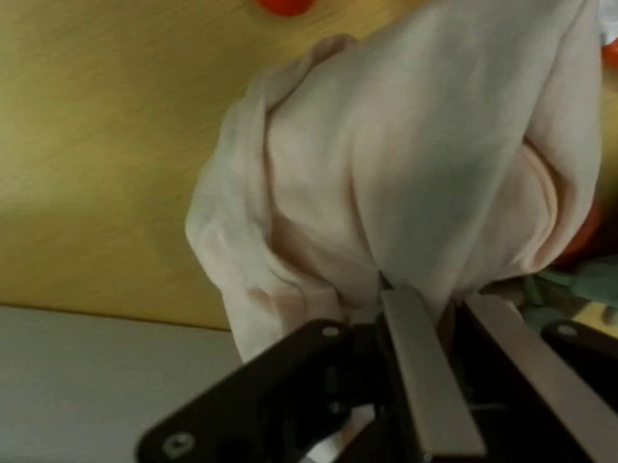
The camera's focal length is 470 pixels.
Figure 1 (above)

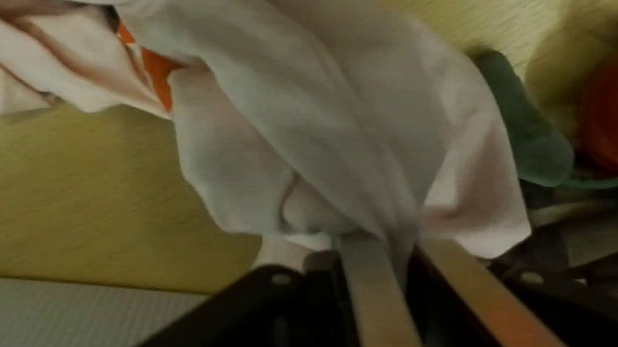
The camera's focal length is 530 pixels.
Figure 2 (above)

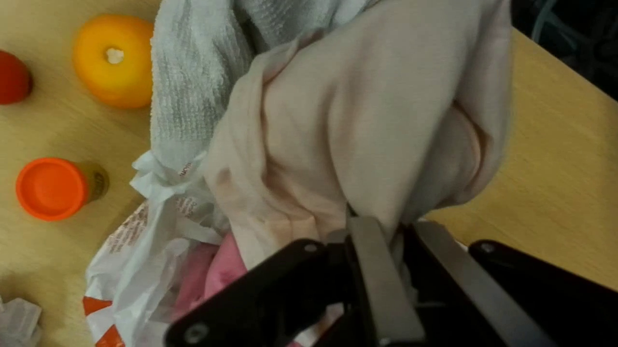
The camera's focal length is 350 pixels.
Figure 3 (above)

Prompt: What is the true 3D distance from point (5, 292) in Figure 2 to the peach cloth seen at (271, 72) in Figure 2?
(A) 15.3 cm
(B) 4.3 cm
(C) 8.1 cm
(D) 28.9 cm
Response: D

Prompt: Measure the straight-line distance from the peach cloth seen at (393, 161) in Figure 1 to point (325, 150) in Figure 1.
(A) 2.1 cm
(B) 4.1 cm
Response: A

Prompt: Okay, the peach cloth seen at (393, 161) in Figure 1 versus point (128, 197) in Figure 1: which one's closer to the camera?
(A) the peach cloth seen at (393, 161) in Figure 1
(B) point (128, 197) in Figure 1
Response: A

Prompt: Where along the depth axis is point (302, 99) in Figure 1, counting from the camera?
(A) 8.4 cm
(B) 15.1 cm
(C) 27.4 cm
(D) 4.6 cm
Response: B

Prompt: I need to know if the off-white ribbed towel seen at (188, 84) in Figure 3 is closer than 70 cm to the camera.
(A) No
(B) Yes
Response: B

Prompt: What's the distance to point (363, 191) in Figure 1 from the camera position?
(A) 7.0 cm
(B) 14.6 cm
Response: B

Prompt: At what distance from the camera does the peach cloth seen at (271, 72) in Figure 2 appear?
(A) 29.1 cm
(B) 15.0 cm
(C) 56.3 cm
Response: B

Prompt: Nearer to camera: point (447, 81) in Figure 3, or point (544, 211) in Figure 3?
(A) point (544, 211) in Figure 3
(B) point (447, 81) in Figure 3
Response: B

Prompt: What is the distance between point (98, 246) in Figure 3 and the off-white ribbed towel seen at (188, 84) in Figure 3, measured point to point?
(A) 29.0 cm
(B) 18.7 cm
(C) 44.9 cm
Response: B

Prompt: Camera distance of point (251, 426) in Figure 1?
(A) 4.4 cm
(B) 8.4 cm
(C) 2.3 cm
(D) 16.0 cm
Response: B

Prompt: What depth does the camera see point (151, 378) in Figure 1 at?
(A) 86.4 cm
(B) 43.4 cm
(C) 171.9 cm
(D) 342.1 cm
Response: B

